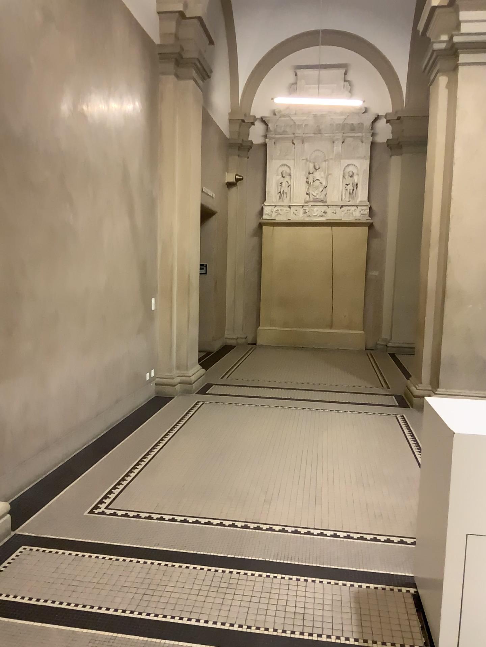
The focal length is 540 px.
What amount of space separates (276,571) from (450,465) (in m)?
1.22

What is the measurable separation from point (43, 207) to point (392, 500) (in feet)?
10.7

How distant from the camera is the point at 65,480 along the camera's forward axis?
13.0 feet

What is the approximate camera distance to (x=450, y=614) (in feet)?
7.41

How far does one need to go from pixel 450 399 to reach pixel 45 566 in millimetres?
2259

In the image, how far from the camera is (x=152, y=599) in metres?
2.61

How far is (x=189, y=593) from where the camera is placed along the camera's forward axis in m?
2.65

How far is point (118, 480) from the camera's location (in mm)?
4008

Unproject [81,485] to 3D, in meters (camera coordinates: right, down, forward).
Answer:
(-1.16, 1.22, 3.89)

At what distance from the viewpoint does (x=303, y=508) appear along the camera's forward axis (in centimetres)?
363

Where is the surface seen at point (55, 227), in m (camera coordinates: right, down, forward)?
(-1.43, -0.68, 4.13)

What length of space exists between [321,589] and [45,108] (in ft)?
11.9

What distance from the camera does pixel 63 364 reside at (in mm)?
4344

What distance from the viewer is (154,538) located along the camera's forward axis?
3.20 m

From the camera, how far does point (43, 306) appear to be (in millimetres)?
3994

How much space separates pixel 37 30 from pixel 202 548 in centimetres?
364

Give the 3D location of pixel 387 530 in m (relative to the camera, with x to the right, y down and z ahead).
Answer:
(0.90, 1.32, 3.33)

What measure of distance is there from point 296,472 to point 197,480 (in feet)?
2.57
